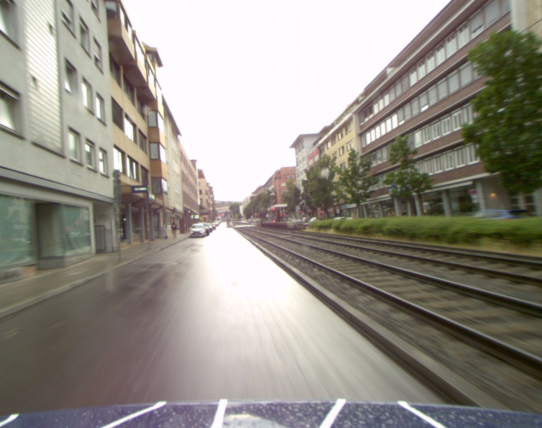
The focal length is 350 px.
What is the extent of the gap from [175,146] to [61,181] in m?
35.7

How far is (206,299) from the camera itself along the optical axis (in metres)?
7.53

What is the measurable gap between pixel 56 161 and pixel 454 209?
3295 centimetres

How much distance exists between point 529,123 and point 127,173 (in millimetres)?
26183

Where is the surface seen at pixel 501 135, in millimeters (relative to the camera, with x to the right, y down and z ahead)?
(12461, -4295, 21471)

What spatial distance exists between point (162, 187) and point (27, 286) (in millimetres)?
22008

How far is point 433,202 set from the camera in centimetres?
3800

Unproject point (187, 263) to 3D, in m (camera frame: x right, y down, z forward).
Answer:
(-3.58, 2.06, 14.07)

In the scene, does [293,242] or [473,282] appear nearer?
[473,282]

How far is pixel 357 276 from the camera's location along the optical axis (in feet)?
32.6

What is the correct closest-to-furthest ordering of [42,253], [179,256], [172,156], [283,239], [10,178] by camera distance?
[10,178], [42,253], [179,256], [283,239], [172,156]

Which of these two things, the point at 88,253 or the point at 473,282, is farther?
the point at 88,253

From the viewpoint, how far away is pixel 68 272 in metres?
11.6

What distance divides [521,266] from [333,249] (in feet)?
24.7

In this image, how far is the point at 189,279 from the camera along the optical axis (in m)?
10.1

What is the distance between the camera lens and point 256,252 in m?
16.8

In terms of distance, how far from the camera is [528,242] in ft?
37.6

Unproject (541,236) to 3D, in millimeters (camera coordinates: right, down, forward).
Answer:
(7297, 656, 10775)

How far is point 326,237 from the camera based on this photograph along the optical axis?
82.8 ft

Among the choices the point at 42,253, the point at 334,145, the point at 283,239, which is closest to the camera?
the point at 42,253

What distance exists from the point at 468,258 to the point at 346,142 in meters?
50.5

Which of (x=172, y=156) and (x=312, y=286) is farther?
(x=172, y=156)

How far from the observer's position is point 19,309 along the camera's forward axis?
618 centimetres
